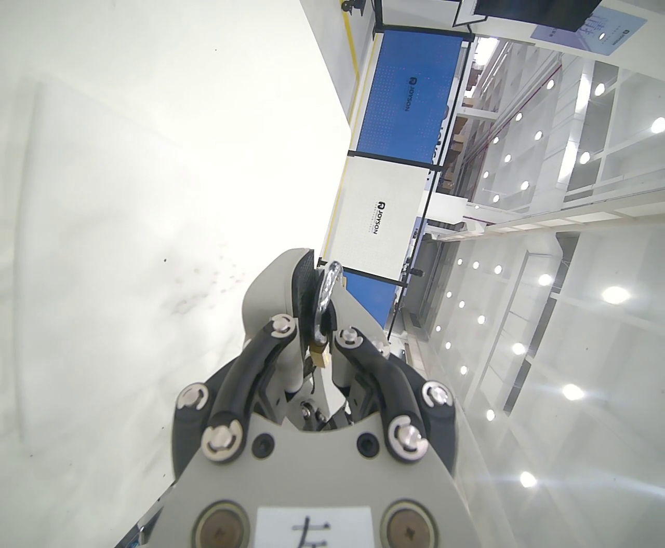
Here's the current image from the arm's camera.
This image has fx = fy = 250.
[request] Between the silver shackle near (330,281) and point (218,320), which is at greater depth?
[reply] point (218,320)
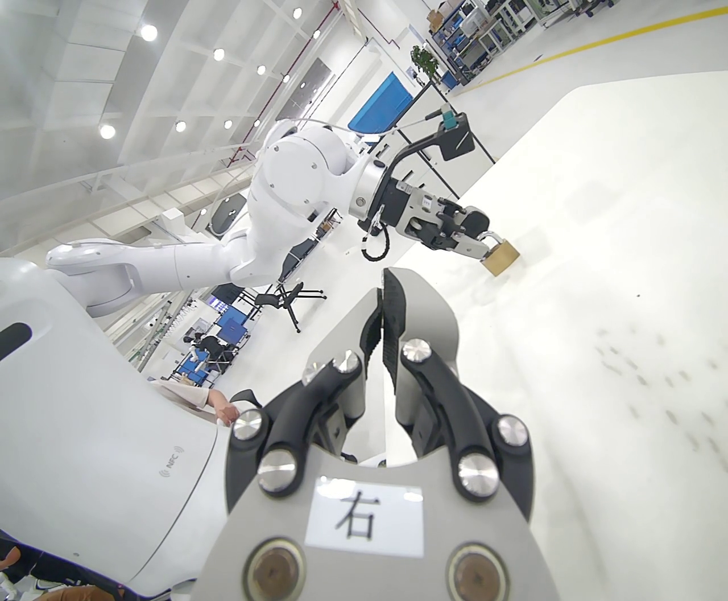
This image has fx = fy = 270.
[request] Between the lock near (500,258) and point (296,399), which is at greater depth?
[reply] the lock near (500,258)
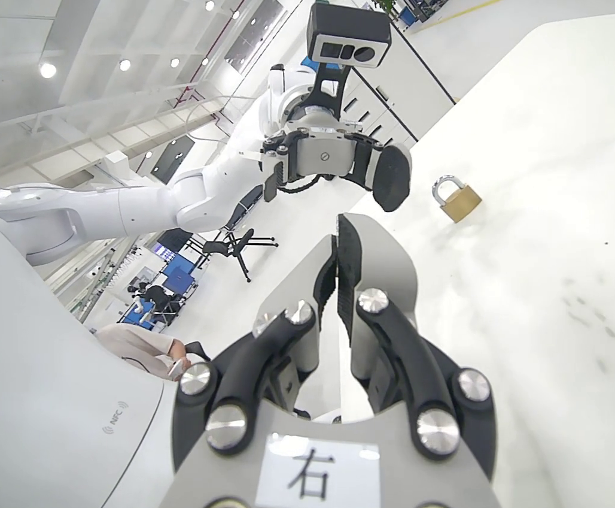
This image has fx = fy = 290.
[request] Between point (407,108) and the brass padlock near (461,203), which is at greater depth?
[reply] point (407,108)
